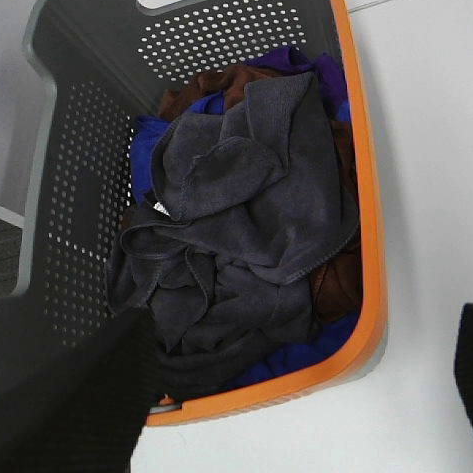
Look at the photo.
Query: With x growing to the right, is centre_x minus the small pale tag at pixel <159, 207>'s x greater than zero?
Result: Yes.
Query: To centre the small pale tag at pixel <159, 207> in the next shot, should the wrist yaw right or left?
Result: Left.
